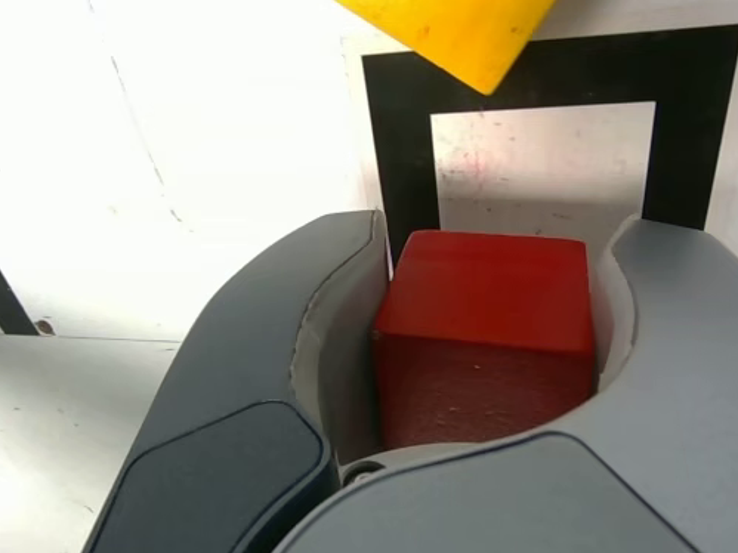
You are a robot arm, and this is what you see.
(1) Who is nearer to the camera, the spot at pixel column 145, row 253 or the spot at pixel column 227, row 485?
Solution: the spot at pixel column 227, row 485
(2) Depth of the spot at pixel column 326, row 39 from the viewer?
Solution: 16.2 centimeters
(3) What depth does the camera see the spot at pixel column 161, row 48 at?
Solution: 17.4 centimeters
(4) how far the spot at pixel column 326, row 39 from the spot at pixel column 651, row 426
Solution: 13.6 centimeters
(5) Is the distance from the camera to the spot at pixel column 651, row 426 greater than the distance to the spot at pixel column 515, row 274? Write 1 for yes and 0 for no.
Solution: 0
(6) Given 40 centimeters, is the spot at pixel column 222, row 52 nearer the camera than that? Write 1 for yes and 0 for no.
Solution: 1
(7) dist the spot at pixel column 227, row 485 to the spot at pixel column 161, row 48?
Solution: 14.9 centimeters
